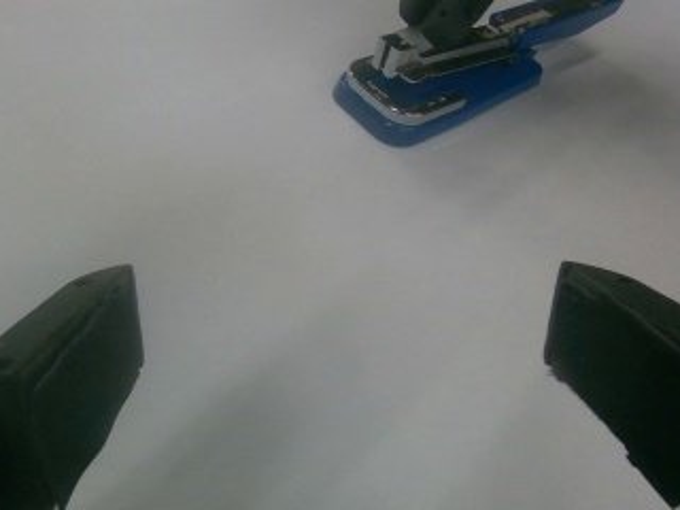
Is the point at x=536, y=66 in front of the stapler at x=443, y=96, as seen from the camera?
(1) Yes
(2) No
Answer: 2
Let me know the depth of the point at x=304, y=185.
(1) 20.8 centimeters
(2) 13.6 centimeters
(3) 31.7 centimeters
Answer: 1
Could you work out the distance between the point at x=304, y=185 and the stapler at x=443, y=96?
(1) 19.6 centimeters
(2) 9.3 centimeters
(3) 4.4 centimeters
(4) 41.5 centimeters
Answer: 2
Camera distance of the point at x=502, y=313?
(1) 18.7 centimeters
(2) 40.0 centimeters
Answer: 1
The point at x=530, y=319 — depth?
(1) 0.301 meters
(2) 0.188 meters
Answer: 2
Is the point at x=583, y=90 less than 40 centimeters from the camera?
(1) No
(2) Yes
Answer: 2
